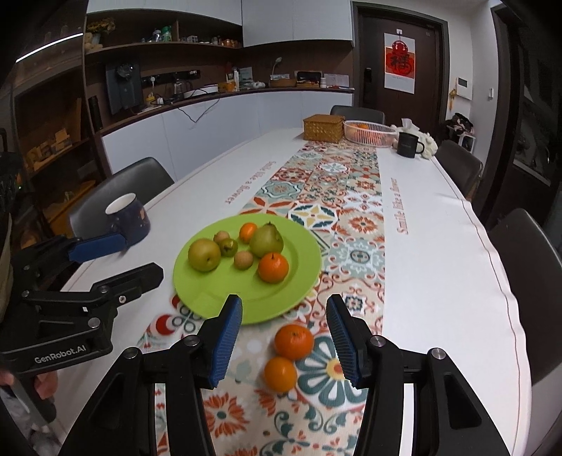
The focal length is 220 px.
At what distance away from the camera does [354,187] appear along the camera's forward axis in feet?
1.670

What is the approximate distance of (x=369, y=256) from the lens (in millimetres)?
327

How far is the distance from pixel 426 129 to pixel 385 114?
0.490 meters

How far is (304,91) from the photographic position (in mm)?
1610

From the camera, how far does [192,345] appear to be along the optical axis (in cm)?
7.3

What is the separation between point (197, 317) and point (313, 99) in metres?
1.994

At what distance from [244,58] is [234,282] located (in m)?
2.508

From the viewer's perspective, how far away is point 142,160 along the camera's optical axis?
543 millimetres

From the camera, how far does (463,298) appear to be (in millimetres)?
245

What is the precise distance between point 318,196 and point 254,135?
168.4 centimetres

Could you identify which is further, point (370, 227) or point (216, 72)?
point (216, 72)

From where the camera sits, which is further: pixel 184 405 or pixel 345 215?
pixel 345 215

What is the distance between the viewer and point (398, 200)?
0.464 m

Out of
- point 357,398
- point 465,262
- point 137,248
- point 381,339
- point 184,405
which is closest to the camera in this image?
point 184,405

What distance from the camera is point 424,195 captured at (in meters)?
0.489

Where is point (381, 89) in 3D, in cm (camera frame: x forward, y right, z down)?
(166.7, 100.3, -157.6)

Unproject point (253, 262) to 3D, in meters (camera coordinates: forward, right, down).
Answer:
(0.321, -0.046, 0.031)
